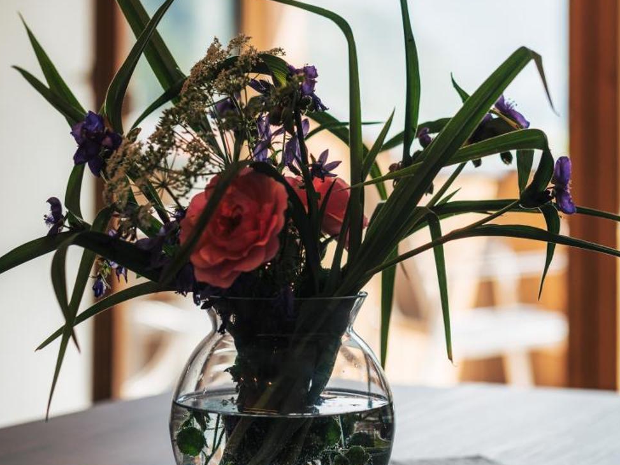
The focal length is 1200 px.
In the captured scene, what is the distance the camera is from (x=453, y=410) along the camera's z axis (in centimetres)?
136

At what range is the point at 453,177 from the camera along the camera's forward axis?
2.83 feet

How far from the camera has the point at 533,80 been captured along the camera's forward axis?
3962 millimetres

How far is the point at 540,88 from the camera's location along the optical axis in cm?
373

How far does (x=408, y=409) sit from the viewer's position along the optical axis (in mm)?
1375

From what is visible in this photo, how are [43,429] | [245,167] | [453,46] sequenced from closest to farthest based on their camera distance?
[245,167]
[43,429]
[453,46]

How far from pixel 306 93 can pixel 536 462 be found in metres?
0.46

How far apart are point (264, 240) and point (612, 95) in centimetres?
222

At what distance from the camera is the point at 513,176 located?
4.16 metres

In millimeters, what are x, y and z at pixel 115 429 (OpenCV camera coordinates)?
(-198, 202, 1250)

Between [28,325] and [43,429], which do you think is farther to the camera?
[28,325]

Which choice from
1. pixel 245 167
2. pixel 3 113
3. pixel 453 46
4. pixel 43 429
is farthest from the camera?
pixel 453 46

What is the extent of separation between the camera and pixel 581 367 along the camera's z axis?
2.88m

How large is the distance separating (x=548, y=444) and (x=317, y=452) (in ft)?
1.42

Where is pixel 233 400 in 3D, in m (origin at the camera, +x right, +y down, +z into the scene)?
(-0.05, 0.11, 0.81)

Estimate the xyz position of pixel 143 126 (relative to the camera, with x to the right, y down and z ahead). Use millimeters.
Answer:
(-522, -334, 3799)

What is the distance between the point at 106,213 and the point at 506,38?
11.8 feet

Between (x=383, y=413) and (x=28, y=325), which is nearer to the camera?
(x=383, y=413)

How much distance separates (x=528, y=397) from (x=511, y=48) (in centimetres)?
297

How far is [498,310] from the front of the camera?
14.2ft

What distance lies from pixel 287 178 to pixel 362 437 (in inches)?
7.3

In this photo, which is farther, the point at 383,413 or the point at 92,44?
the point at 92,44

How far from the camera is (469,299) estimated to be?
4055 millimetres
